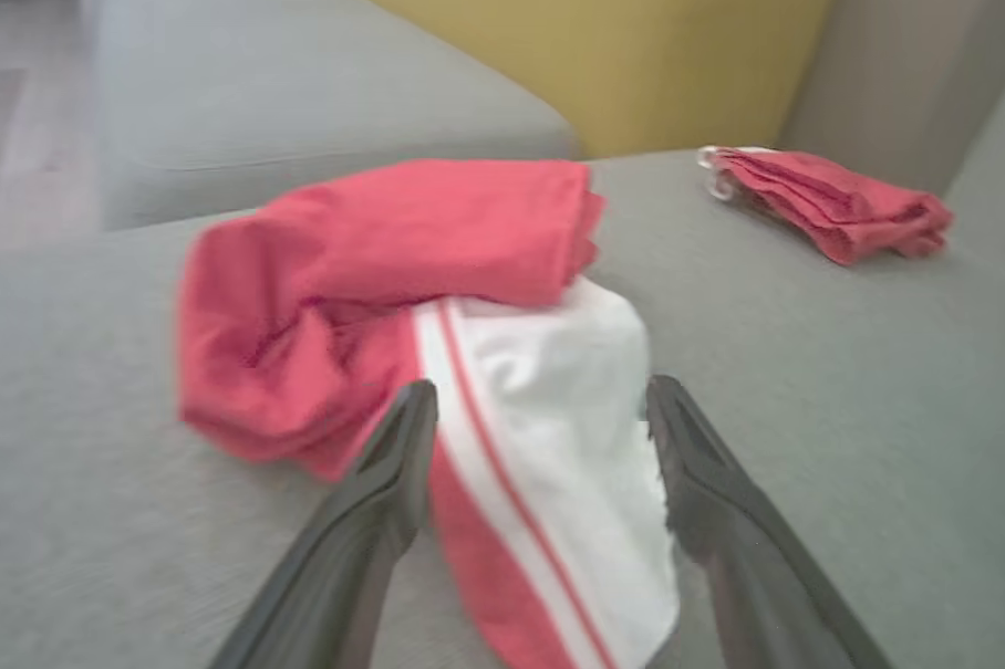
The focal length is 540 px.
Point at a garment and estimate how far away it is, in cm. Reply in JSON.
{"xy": [861, 217], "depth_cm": 40.2}
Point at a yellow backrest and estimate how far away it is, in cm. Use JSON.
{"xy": [644, 21], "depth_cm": 66.5}
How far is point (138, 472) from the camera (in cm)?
19.9
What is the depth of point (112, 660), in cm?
15.4
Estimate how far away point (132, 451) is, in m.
0.205
